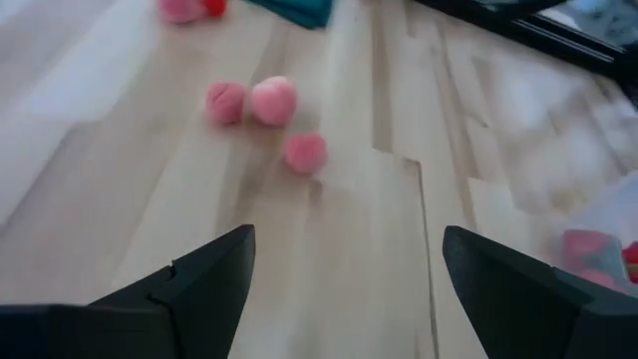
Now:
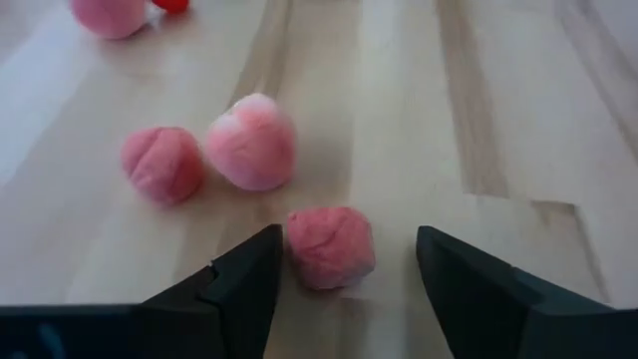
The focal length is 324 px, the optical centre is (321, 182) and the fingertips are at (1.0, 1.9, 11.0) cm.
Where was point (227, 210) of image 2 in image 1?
[254, 133]
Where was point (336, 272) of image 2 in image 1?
[309, 163]
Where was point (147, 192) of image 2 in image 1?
[218, 114]
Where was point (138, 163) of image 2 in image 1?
[216, 98]
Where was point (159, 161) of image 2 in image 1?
[229, 99]
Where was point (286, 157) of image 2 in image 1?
[292, 110]
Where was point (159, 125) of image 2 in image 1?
[225, 81]
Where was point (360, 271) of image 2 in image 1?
[321, 163]
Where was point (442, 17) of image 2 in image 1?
[374, 59]
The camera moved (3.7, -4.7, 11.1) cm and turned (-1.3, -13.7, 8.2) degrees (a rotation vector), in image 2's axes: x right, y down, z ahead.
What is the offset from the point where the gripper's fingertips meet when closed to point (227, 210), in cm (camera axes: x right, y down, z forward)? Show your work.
Same point in image 1: (254, 133)
Lens distortion: small
With the camera's turn undone = (254, 133) rotated by (1.3, 13.7, -8.2) degrees = (325, 131)
Parallax in x = 325 - 227 = 98 px
Pixels from centre = 325 - 321 = 4 px
Depth = (focal length * move right - pixels from centre * move ahead) / parallax = (324 * 3.7 - 4 * 11.1) / 98 = (1198.8 - 44.4) / 98 = 1154.4 / 98 = 11.8 cm
Right of the camera = (x - centre x) * depth / focal length = (227 - 321) * 11.8 / 324 = -3.4 cm
Down from the camera = (y - centre y) * depth / focal length = (210 - 182) * 11.8 / 324 = 1.0 cm
Offset = (right, down, depth) - fingertips = (-3.4, 1.0, 11.8) - (1.0, 1.9, 11.0) = (-4.4, -0.9, 0.8) cm
Between the fingers? maybe
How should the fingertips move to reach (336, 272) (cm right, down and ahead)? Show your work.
Same point in image 1: (309, 163)
Lens distortion: small
With the camera's turn undone = (309, 163) rotated by (1.3, 13.7, -8.2) degrees = (384, 151)
Parallax in y = 151 - 272 = -121 px
Pixels from centre = 151 - 182 = -31 px
Depth = (focal length * move down - pixels from centre * move ahead) / parallax = (324 * (-4.7) - (-31) * 11.1) / (-121) = (-1522.8 - (-344.1)) / (-121) = -1178.7 / (-121) = 9.7 cm
Right of the camera = (x - centre x) * depth / focal length = (336 - 321) * 9.7 / 324 = 0.4 cm
Down from the camera = (y - centre y) * depth / focal length = (272 - 182) * 9.7 / 324 = 2.7 cm
Offset = (right, down, depth) - fingertips = (0.4, 2.7, 9.7) - (1.0, 1.9, 11.0) = (-0.6, 0.8, -1.3) cm
Between the fingers? yes
